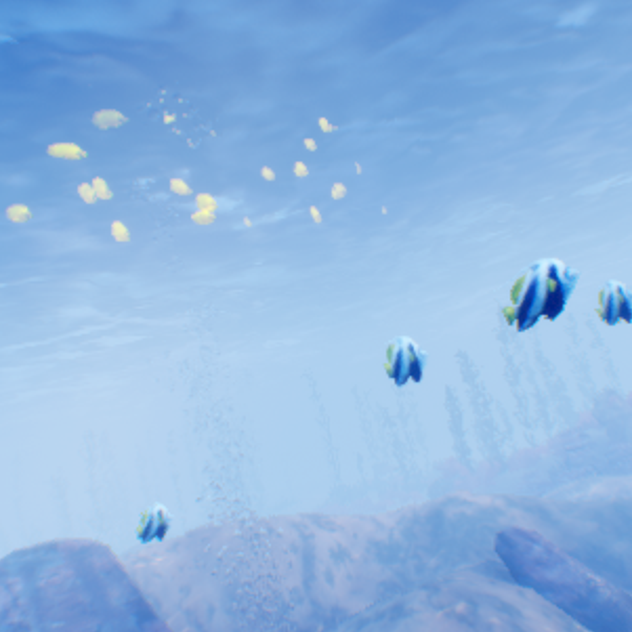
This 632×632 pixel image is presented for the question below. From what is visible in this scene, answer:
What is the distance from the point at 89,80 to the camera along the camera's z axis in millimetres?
14173

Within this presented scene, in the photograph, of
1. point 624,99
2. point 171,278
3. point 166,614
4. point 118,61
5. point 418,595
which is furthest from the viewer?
point 171,278

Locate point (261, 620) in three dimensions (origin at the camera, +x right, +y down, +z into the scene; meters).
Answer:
(-0.92, 5.27, 11.88)

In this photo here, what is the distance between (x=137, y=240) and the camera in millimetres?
24528

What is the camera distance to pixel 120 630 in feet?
32.3

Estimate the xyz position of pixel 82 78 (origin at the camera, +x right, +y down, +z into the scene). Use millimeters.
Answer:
(-4820, -4964, 14060)

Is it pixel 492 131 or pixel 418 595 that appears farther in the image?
pixel 492 131

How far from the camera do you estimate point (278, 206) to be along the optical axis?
24.3 m

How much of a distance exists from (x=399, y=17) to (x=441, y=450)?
59.5 m

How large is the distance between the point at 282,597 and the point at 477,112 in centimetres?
1464

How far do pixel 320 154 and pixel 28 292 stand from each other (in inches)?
570

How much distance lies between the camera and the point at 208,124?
17150 millimetres

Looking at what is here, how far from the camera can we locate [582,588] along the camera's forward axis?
31.3ft

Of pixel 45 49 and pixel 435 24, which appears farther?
pixel 435 24

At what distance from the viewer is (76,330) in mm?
36336

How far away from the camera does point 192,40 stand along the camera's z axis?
44.5 ft

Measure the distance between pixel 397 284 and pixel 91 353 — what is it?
795 inches

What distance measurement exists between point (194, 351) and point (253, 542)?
39.5 m

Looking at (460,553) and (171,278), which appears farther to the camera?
(171,278)

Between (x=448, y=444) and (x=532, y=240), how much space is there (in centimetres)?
4201

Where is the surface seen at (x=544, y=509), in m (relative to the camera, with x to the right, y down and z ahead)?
(4.56, 3.80, 13.25)

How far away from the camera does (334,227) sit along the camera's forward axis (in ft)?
93.0

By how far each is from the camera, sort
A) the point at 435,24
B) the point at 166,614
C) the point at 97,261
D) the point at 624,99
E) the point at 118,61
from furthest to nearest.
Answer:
1. the point at 97,261
2. the point at 624,99
3. the point at 435,24
4. the point at 118,61
5. the point at 166,614
